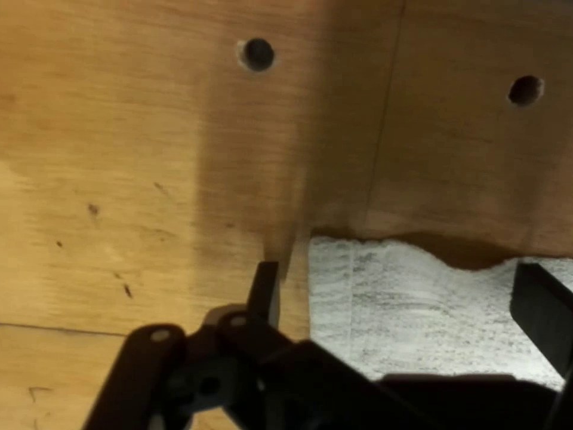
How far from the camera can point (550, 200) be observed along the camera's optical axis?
5.53 inches

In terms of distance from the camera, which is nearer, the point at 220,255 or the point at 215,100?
the point at 215,100

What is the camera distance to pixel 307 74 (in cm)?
13.0

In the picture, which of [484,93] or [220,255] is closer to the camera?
[484,93]

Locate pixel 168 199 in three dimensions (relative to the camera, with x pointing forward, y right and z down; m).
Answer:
(0.159, -0.042, -0.005)

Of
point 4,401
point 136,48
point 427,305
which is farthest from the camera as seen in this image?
point 4,401

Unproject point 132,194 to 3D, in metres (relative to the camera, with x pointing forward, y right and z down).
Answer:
(0.159, -0.054, -0.007)

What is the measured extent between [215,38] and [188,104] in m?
0.02

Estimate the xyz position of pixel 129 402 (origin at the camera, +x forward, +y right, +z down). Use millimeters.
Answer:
(88, -31, 37)

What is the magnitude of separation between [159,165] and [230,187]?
0.03m

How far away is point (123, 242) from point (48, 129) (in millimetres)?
46

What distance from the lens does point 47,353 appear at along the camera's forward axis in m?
0.20

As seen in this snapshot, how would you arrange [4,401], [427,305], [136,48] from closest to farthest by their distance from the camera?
1. [136,48]
2. [427,305]
3. [4,401]

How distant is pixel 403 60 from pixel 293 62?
0.104ft

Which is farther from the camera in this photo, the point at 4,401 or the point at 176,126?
the point at 4,401

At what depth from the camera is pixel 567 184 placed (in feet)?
0.45

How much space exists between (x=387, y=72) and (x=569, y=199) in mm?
75

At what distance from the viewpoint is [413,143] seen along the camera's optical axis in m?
0.14

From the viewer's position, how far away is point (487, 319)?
16.8cm

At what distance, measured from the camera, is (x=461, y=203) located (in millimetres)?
145

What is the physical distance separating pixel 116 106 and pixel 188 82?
0.085ft

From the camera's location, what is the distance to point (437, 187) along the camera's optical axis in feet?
0.47

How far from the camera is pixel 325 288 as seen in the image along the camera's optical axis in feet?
0.55
